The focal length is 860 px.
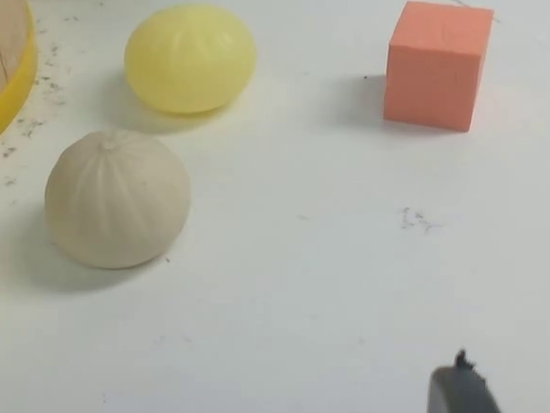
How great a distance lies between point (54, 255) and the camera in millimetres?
310

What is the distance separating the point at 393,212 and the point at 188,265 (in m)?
0.078

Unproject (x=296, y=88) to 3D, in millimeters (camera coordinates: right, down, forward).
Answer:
(9, -51, 378)

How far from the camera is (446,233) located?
1.025ft

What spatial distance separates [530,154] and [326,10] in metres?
0.132

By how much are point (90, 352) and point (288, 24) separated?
0.669 ft

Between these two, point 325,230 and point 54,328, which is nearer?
point 54,328

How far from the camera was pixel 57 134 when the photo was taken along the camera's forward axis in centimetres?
36.1

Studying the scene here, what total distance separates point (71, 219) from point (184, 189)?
0.041 metres

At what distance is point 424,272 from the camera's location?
300 millimetres

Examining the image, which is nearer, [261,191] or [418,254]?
[418,254]

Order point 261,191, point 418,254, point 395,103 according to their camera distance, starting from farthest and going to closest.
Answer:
point 395,103, point 261,191, point 418,254

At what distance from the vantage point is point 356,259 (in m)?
0.304

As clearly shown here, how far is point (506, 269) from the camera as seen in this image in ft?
0.982

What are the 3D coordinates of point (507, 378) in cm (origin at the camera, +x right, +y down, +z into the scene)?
(7.0, 5.2, 26.8)

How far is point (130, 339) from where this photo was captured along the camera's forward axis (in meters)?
0.281

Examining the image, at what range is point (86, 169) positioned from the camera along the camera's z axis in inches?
11.28

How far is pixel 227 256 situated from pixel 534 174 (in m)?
0.121

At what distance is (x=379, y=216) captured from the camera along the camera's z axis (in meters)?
0.320

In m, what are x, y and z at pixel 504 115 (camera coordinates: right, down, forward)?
(0.093, -0.037, 0.359)

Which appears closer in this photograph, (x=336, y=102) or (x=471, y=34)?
(x=471, y=34)

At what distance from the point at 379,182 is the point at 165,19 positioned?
10.9cm

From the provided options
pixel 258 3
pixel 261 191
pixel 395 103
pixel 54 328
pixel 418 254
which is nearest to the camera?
pixel 54 328
